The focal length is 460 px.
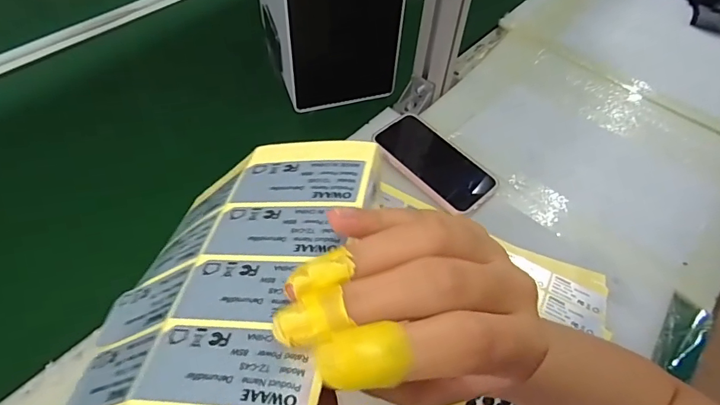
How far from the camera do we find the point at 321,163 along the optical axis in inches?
7.61

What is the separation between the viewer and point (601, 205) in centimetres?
54.1

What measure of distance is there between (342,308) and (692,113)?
70.3 centimetres

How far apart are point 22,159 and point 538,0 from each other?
2.708 ft

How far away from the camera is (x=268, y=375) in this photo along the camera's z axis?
13.3 centimetres

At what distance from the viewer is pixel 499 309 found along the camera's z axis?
15.2 cm

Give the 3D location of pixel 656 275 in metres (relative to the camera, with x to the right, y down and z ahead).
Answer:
(0.314, 0.077, 0.474)

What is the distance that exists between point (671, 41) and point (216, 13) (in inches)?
31.61

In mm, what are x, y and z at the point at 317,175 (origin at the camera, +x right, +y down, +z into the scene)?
(-17, -11, 189)

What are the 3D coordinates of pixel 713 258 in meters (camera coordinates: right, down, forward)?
(0.376, 0.060, 0.473)

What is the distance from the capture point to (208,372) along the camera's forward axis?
5.38 inches

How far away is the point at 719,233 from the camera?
497 mm

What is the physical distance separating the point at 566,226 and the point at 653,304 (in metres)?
0.112

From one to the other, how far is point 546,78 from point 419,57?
0.200 m

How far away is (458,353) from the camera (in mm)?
126

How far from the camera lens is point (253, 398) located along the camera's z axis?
129mm

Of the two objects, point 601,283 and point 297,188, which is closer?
point 297,188

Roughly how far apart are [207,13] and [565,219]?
607mm

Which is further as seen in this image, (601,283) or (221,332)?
(601,283)

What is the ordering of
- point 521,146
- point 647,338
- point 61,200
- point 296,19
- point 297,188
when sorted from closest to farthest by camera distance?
1. point 297,188
2. point 647,338
3. point 296,19
4. point 521,146
5. point 61,200

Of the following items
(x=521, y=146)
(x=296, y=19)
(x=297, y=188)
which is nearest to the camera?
(x=297, y=188)

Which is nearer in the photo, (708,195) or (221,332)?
(221,332)

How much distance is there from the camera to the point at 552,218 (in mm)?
511
